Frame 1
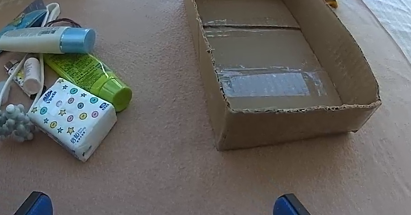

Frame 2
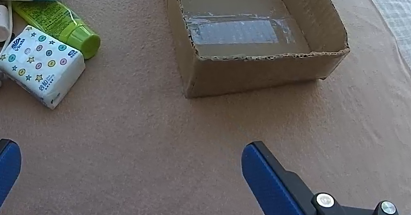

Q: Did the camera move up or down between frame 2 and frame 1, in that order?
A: up
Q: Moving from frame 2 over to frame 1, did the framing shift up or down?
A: up
